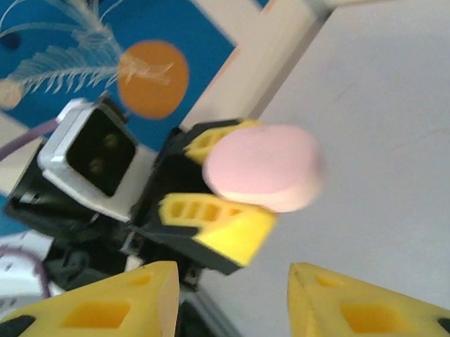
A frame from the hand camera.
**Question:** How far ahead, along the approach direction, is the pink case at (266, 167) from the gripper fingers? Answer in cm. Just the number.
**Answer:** 8.0

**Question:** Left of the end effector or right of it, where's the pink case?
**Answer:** right

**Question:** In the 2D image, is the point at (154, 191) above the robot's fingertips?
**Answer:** yes

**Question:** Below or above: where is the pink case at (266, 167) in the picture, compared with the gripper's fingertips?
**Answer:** above

